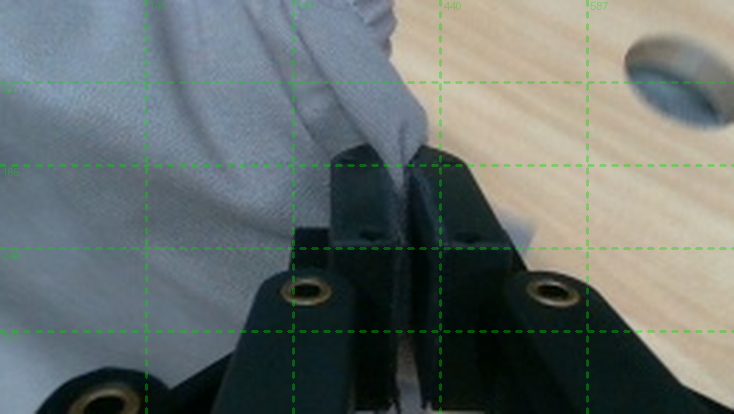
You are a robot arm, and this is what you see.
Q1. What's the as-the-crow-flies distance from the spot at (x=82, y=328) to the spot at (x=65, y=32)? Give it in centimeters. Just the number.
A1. 9.7

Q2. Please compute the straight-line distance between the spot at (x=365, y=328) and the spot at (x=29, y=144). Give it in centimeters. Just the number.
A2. 6.9

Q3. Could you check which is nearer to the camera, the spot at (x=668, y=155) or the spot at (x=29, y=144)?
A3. spot at (x=29, y=144)

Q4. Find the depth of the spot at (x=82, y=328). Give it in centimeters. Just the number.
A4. 16.8

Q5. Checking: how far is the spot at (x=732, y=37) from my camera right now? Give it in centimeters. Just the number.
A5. 26.9

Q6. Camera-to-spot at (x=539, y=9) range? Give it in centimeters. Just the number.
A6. 26.3

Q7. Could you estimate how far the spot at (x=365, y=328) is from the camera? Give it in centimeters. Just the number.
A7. 7.9

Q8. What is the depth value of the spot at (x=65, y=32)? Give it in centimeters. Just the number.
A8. 10.2

